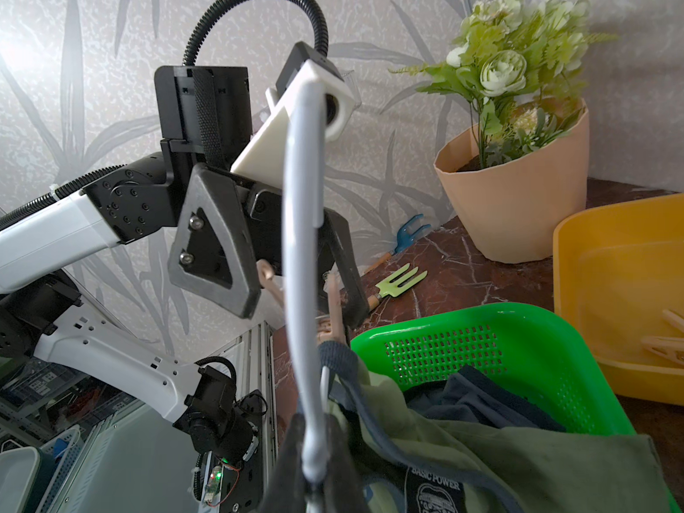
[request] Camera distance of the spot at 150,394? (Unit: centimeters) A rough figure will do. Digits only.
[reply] 36
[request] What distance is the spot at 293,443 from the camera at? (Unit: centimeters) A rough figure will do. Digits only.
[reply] 8
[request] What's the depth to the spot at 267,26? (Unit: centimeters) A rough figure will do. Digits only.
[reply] 54
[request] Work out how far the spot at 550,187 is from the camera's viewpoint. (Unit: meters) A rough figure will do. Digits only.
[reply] 0.43
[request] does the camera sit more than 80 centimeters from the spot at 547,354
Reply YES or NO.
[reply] NO
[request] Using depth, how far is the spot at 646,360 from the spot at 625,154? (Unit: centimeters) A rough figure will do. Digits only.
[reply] 37
